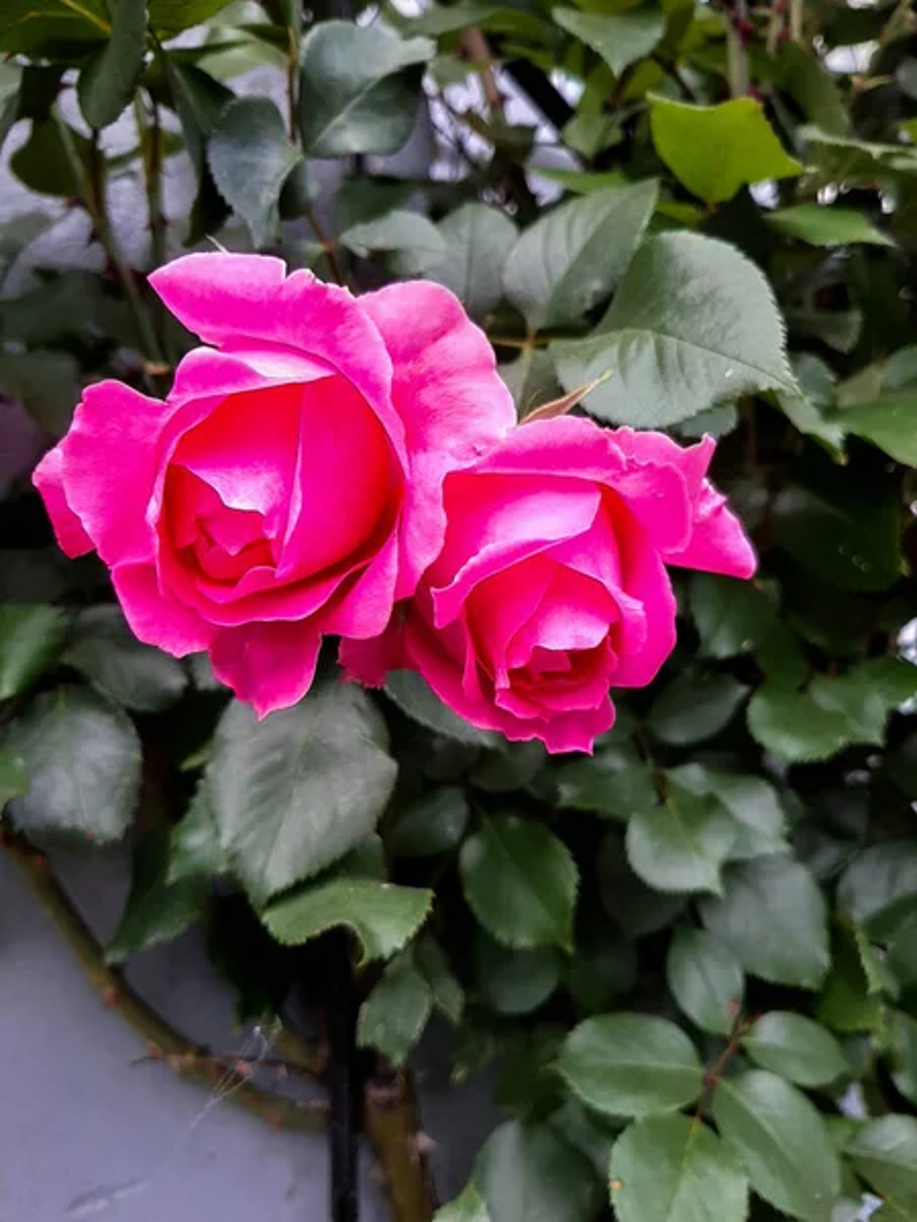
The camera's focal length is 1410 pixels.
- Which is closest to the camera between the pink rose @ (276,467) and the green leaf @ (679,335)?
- the pink rose
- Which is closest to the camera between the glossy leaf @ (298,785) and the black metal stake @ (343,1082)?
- the glossy leaf
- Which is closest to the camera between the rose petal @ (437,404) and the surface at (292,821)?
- the rose petal @ (437,404)
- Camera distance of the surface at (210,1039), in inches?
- 19.8 in
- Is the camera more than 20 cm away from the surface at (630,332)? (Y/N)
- Y
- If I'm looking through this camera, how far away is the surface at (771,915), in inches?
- 16.2 in
